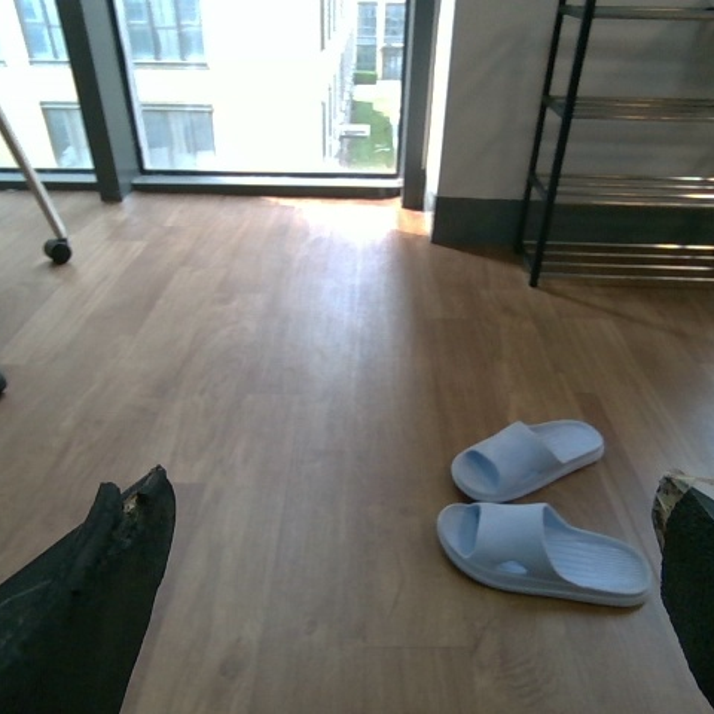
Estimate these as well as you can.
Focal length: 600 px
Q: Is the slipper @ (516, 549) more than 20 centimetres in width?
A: no
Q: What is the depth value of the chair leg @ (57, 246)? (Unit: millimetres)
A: 1334 millimetres
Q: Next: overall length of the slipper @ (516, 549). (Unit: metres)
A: 0.232 metres
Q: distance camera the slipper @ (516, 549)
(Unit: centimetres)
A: 64.8 centimetres
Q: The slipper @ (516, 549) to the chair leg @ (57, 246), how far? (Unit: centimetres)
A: 119.1 centimetres
